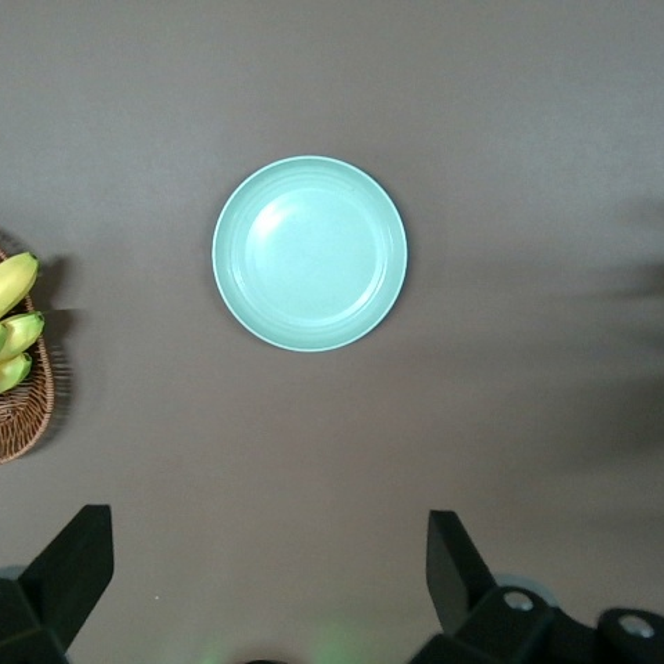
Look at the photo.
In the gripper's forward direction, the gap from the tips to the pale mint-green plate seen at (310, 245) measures 41 cm.
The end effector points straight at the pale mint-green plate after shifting 2 cm right and 12 cm up.
